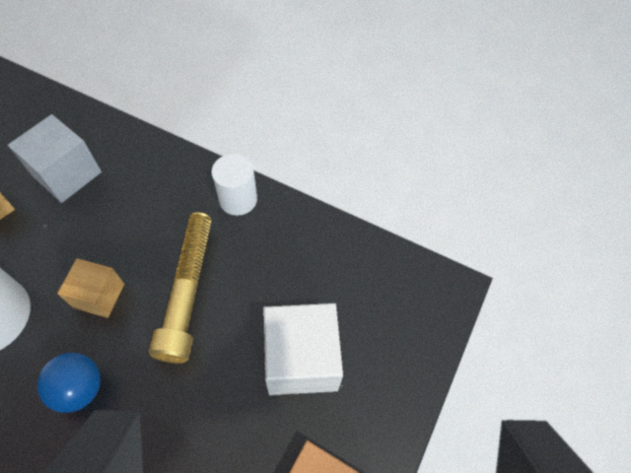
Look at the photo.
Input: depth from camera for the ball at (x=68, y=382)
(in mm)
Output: 352
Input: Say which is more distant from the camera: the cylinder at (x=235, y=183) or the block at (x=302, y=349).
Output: cylinder
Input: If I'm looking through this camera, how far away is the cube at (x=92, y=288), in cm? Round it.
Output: 40
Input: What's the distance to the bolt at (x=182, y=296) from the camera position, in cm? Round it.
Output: 40
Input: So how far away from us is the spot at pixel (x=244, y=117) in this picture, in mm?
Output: 1355
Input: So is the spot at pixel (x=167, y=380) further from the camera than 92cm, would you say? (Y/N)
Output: N.
